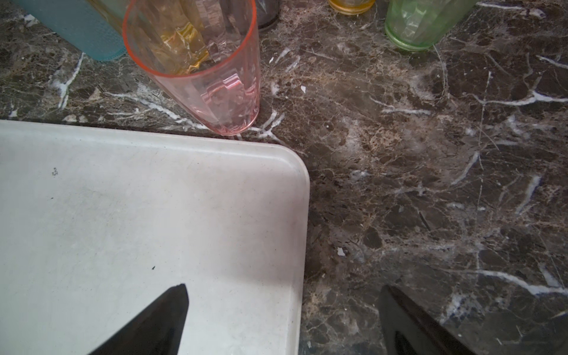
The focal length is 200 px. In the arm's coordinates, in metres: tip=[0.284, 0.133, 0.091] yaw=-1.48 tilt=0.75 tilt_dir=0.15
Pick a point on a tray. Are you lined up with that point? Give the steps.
Tray: at (131, 213)
Spot straight below the gripper: (287, 274)
Error right in the picture ≈ -0.145 m
Error up in the picture ≈ 0.047 m
Picture right, in the arm's axes = (cos(yaw), sin(yaw)) = (cos(-1.48), sin(-1.48)) = (0.091, -0.996)
Picture up, in the arm's axes = (-sin(yaw), cos(yaw)) = (0.996, 0.091)
Move = error right × picture right + error up × picture up = -0.145 × (0.091, -0.996) + 0.047 × (0.996, 0.091) = (0.034, 0.149) m
Target = tip + move = (0.284, 0.133) + (0.034, 0.149) = (0.318, 0.282) m
Length of the move = √(0.034² + 0.149²) = 0.153 m
Lined up (within 0.02 m)? 0.153 ≥ 0.02, so no
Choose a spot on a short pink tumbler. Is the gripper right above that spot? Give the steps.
Short pink tumbler: at (192, 41)
Spot straight below the gripper: (287, 274)
Error right in the picture ≈ -0.079 m
Error up in the picture ≈ 0.178 m
Picture right, in the arm's axes = (cos(yaw), sin(yaw)) = (cos(-1.48), sin(-1.48)) = (0.091, -0.996)
Picture up, in the arm's axes = (-sin(yaw), cos(yaw)) = (0.996, 0.091)
Move = error right × picture right + error up × picture up = -0.079 × (0.091, -0.996) + 0.178 × (0.996, 0.091) = (0.170, 0.095) m
Target = tip + move = (0.284, 0.133) + (0.170, 0.095) = (0.454, 0.228) m
Length of the move = √(0.170² + 0.095²) = 0.195 m
Lined up (within 0.02 m)? 0.195 ≥ 0.02, so no
